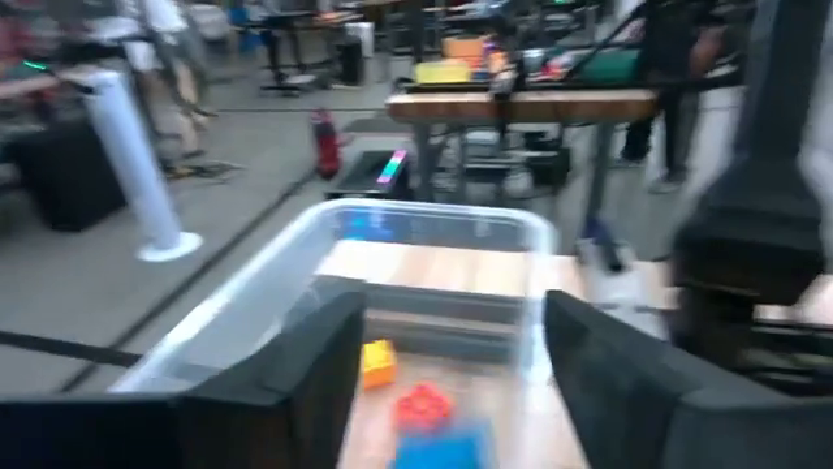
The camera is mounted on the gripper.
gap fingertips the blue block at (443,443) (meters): 0.240
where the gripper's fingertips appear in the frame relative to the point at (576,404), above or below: above
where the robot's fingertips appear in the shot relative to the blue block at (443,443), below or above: above
